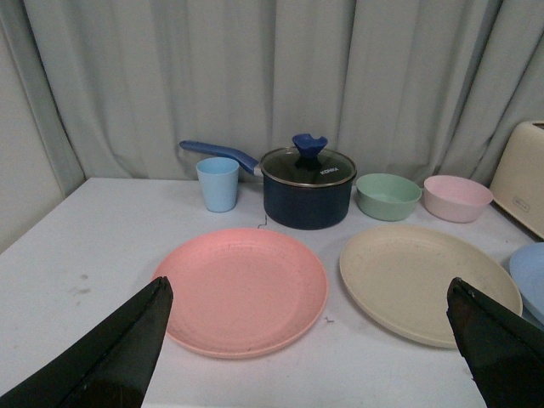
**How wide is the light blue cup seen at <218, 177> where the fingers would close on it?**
6.6 cm

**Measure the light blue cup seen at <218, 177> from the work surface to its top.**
8.4 cm

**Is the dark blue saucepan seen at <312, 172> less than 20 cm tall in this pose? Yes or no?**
yes

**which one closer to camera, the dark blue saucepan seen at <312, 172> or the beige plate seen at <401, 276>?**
the beige plate

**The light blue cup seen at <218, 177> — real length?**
10.1 cm

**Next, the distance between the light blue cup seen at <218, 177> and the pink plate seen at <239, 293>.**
21.8 cm

